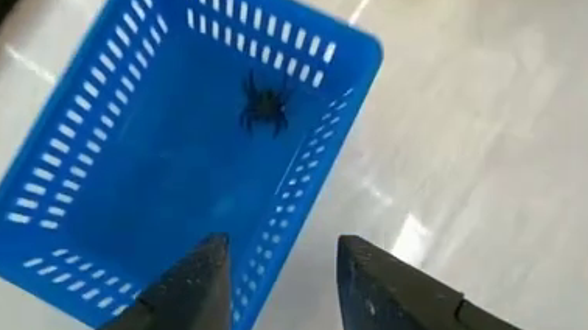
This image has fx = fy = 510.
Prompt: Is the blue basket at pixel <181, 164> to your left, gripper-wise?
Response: yes

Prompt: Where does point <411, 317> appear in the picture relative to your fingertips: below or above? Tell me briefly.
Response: In the picture, point <411, 317> is below the fingertips.

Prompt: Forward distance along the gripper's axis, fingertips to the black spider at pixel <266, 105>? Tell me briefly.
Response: Approx. 15.4 centimeters.

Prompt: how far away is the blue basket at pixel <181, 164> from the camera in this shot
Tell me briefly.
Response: 25.5 centimeters, roughly.

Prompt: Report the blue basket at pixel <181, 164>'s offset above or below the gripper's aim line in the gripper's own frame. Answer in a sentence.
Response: Go 2.9 centimeters down.

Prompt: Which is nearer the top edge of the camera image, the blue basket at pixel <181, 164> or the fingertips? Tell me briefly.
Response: The blue basket at pixel <181, 164> is closer to the top edge than the fingertips.

